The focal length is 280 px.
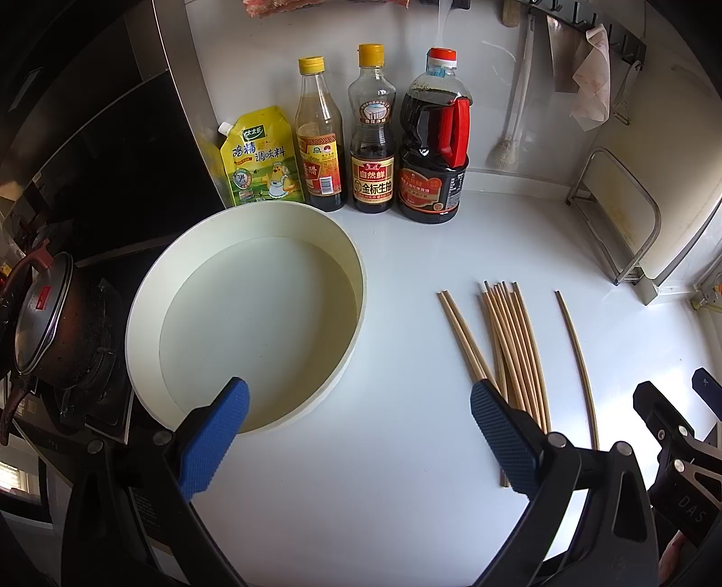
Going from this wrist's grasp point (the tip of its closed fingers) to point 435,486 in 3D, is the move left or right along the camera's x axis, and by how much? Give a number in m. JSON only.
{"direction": "right", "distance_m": 0.073}

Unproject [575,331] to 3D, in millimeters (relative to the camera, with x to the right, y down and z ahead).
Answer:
(297, 40, 296)

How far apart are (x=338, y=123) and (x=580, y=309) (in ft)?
1.425

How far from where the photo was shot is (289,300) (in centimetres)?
31.3

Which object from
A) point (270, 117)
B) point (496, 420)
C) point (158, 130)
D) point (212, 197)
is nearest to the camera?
point (496, 420)

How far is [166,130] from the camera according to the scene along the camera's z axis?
25.6 centimetres

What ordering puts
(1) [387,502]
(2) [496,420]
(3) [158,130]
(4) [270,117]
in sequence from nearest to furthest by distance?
(2) [496,420] → (1) [387,502] → (3) [158,130] → (4) [270,117]

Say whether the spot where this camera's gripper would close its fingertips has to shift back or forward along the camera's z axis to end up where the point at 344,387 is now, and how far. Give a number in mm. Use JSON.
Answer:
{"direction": "forward", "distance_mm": 150}

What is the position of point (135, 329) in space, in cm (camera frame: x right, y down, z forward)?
(-27.1, 3.3, 25.0)

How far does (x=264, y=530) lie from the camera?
194 millimetres

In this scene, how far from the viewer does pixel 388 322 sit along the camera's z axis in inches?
12.59

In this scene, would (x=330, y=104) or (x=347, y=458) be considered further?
(x=330, y=104)

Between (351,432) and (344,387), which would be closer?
(351,432)

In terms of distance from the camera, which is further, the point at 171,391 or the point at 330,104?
the point at 330,104

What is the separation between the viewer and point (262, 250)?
14.02 inches

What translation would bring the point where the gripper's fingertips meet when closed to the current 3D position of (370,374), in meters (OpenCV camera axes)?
(0.010, 0.041, 0.156)

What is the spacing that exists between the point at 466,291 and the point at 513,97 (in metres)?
0.333

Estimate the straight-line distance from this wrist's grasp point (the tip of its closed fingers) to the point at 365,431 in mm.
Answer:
155

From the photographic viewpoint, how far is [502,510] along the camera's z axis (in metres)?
0.195

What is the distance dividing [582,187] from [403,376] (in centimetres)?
53.9

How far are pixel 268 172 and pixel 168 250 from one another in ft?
0.664

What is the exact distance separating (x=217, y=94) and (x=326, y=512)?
561mm

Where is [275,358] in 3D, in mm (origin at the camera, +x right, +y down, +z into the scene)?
(-89, 59, 275)

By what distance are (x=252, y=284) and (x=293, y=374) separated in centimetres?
13.3

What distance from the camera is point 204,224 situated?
322 mm

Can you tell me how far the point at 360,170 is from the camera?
35.5 centimetres

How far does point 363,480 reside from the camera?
0.227 metres
